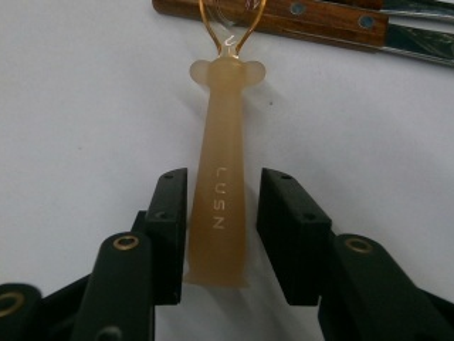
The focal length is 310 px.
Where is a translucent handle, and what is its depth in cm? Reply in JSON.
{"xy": [216, 232], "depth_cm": 8.2}
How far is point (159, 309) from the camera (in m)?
0.102
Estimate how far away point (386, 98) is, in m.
0.120
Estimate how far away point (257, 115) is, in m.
0.122
